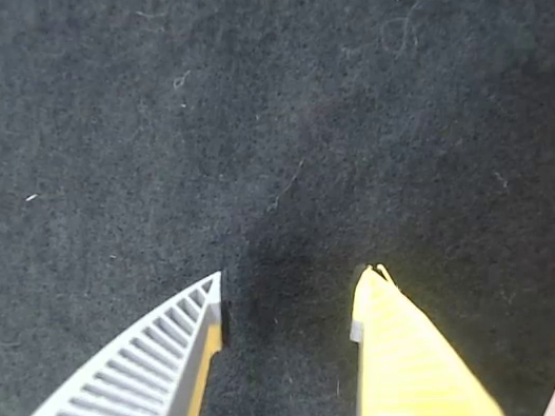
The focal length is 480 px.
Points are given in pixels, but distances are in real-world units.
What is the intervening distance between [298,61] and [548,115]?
0.066 metres

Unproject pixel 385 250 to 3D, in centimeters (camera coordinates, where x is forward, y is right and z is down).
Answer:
(13.5, 3.0, 1.2)

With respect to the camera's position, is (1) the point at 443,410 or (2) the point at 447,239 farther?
(2) the point at 447,239

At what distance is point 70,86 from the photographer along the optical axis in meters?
0.135

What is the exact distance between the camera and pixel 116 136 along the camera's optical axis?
0.136 meters

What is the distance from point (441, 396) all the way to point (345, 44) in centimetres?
8.9

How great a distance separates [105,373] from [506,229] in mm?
106

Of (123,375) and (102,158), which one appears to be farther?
(102,158)

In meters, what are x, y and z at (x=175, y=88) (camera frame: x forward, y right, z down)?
(0.133, -0.029, -0.033)

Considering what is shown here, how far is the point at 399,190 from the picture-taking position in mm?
133

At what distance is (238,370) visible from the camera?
0.140 meters

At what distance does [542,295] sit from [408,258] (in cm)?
3.7

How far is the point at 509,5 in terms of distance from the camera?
0.416 feet

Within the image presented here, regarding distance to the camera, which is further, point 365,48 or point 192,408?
point 365,48

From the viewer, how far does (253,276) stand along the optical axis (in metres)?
0.137

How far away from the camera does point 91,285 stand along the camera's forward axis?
0.140m

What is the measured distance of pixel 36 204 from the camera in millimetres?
139

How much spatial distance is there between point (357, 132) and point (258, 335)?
0.210 feet

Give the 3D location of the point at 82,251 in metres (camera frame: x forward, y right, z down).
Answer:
(0.139, -0.058, 0.013)

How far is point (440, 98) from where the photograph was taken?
0.426 feet
